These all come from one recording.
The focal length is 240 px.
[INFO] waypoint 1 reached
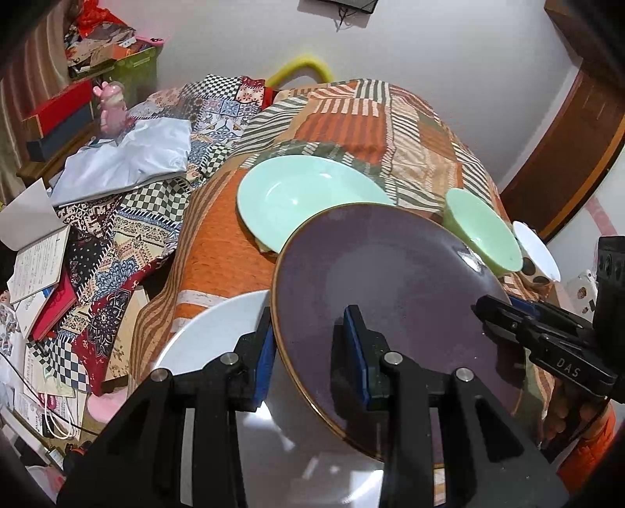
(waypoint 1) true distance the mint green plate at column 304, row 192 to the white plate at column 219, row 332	0.192 m
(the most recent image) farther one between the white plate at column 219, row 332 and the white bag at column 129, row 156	The white bag
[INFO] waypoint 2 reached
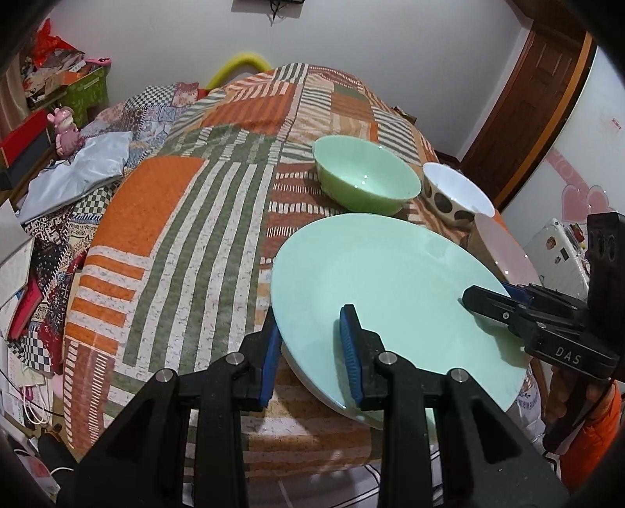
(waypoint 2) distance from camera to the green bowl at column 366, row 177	0.330 m
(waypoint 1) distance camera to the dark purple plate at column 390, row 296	0.147 m
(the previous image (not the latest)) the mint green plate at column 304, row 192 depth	0.282 m
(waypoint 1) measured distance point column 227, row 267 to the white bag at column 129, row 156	0.491 m
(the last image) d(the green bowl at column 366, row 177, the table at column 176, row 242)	0.264 m
